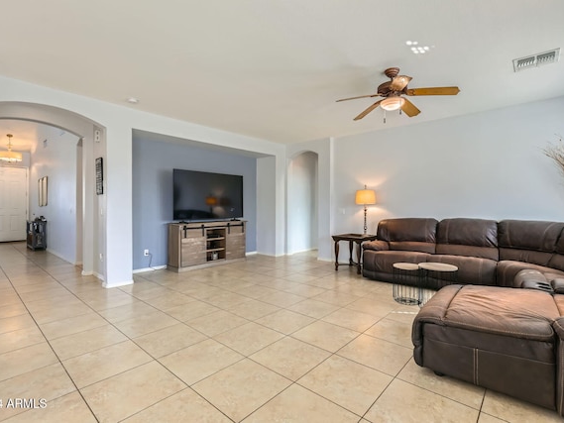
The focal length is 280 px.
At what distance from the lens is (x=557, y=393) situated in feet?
4.88

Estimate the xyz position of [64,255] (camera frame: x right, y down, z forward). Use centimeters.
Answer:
(-467, 94, 628)

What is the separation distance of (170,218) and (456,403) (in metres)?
5.08

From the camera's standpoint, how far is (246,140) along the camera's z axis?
5919mm

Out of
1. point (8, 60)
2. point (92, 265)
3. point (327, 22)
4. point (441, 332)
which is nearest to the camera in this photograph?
point (441, 332)

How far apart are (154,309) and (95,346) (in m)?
0.84

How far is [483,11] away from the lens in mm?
2037

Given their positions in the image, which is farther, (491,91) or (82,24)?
(491,91)

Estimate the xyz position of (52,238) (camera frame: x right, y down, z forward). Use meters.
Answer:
(-5.58, 0.65, 7.10)

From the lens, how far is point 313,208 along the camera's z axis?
7973mm

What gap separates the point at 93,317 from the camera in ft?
9.84

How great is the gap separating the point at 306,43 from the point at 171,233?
4046 millimetres

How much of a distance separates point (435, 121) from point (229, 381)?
483 centimetres

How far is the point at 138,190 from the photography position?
5.08m

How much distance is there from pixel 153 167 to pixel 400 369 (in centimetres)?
495

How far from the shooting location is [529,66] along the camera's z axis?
2832mm

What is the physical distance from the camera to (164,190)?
5.40 meters

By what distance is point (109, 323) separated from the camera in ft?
9.34

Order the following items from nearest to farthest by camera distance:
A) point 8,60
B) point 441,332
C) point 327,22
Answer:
point 441,332 < point 327,22 < point 8,60

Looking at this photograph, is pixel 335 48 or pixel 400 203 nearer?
pixel 335 48

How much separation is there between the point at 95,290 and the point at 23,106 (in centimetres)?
269

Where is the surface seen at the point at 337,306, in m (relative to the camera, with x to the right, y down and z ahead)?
(0.64, 1.09, 3.24)
